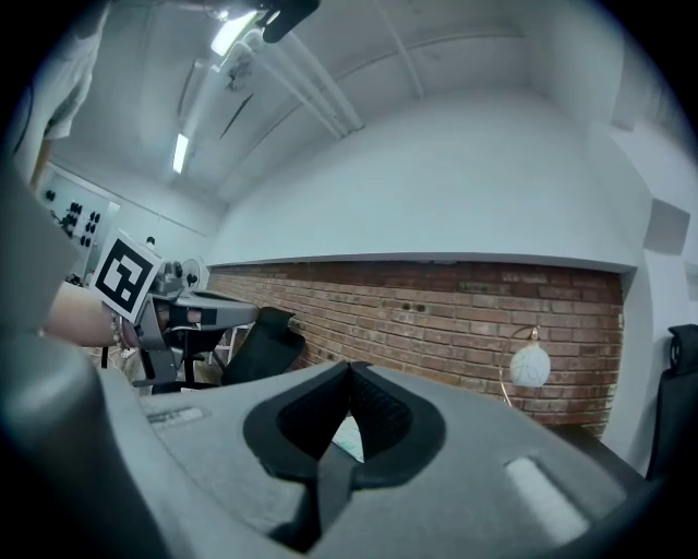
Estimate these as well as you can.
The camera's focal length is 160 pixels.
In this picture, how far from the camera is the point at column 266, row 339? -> 103.8 centimetres.
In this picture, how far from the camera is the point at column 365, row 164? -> 106.8 centimetres.
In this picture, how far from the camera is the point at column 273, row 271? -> 153.1 centimetres.
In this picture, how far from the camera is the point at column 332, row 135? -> 156.4 centimetres.
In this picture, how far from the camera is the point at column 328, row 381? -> 8.3 centimetres.
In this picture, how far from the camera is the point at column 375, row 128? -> 117.6 centimetres.
